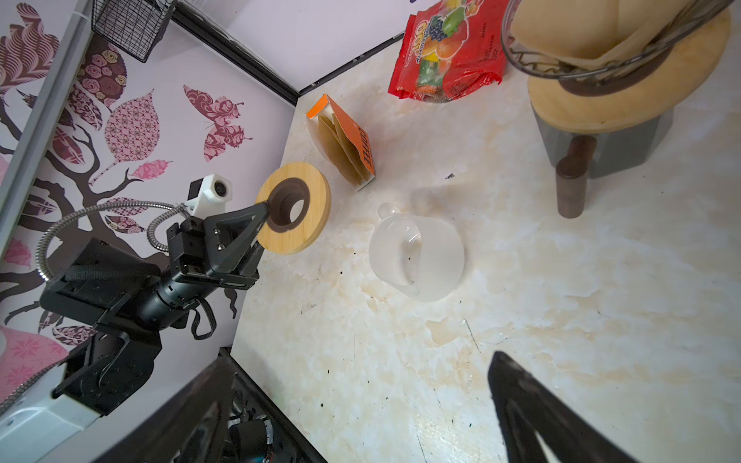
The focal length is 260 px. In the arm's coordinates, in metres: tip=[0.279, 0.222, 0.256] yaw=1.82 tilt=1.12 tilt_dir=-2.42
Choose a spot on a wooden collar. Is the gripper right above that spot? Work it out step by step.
Wooden collar: at (625, 108)
Where the gripper would land: (527, 359)
Offset right in the picture ≈ 0.119 m
Offset up in the picture ≈ 0.137 m
Picture right, in the arm's axes = (cos(yaw), sin(yaw)) = (cos(1.82), sin(1.82)) = (-0.247, 0.969)
Picture up, in the arm's axes = (-sin(yaw), cos(yaw)) = (-0.969, -0.247)
Move = offset right × picture right + offset up × picture up = 0.119 × (-0.247, 0.969) + 0.137 × (-0.969, -0.247) = (-0.162, 0.081) m
Target = tip + move = (0.279, 0.222) + (-0.162, 0.081) = (0.117, 0.303) m
Distance to move = √((-0.162)² + 0.081²) = 0.181 m
Lined up (within 0.02 m)? 0.181 ≥ 0.02, so no
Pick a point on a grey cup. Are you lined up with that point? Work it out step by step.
Grey cup: at (625, 151)
Where the gripper would land: (527, 359)
Offset right in the picture ≈ 0.121 m
Offset up in the picture ≈ 0.144 m
Picture right, in the arm's axes = (cos(yaw), sin(yaw)) = (cos(1.82), sin(1.82)) = (-0.247, 0.969)
Picture up, in the arm's axes = (-sin(yaw), cos(yaw)) = (-0.969, -0.247)
Move = offset right × picture right + offset up × picture up = 0.121 × (-0.247, 0.969) + 0.144 × (-0.969, -0.247) = (-0.169, 0.082) m
Target = tip + move = (0.279, 0.222) + (-0.169, 0.082) = (0.110, 0.304) m
Distance to move = √((-0.169)² + 0.082²) = 0.188 m
Lined up (within 0.02 m)? 0.188 ≥ 0.02, so no
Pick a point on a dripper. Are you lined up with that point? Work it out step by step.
Dripper: at (531, 68)
Where the gripper would land: (527, 359)
Offset right in the picture ≈ 0.081 m
Offset up in the picture ≈ 0.153 m
Picture right, in the arm's axes = (cos(yaw), sin(yaw)) = (cos(1.82), sin(1.82)) = (-0.247, 0.969)
Picture up, in the arm's axes = (-sin(yaw), cos(yaw)) = (-0.969, -0.247)
Move = offset right × picture right + offset up × picture up = 0.081 × (-0.247, 0.969) + 0.153 × (-0.969, -0.247) = (-0.168, 0.041) m
Target = tip + move = (0.279, 0.222) + (-0.168, 0.041) = (0.111, 0.263) m
Distance to move = √((-0.168)² + 0.041²) = 0.173 m
Lined up (within 0.02 m)? 0.173 ≥ 0.02, so no
